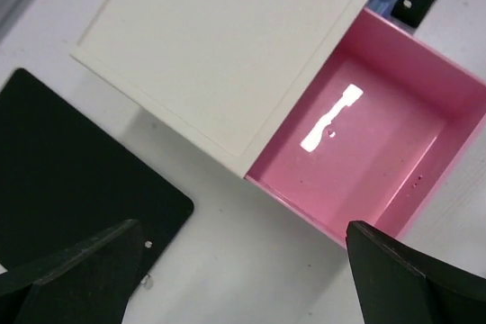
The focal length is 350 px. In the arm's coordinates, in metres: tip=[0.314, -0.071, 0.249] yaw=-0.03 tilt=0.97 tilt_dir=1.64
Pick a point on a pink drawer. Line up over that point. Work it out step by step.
Pink drawer: at (390, 113)
Going straight down, the gripper lands at: (285, 221)
Offset right in the image ≈ 0.099 m
Offset up in the image ≈ 0.094 m
Image right, in the arm's axes = (cos(yaw), sin(yaw)) = (cos(-0.03), sin(-0.03)) = (1.000, -0.030)
Image up, in the arm's axes = (-sin(yaw), cos(yaw)) = (0.030, 1.000)
Move = offset right × image right + offset up × image up = 0.099 × (1.000, -0.030) + 0.094 × (0.030, 1.000) = (0.102, 0.091) m
Target = tip + move = (0.314, -0.071) + (0.102, 0.091) = (0.416, 0.020) m
Length of the move = √(0.102² + 0.091²) = 0.137 m
Already lined up (within 0.02 m)? 0.137 ≥ 0.02, so no
